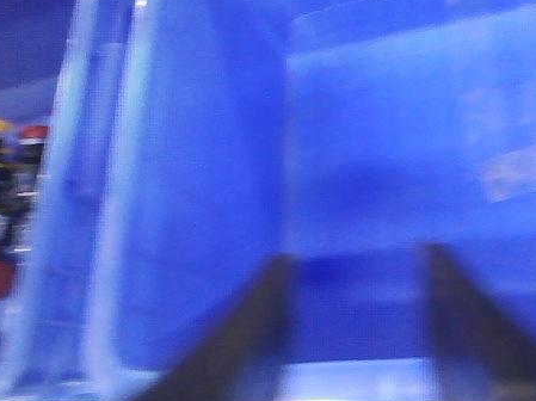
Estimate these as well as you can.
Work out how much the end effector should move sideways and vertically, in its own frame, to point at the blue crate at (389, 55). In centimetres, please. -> right: 3.3; down: 3.1
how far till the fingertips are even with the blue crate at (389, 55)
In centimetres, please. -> 34.4
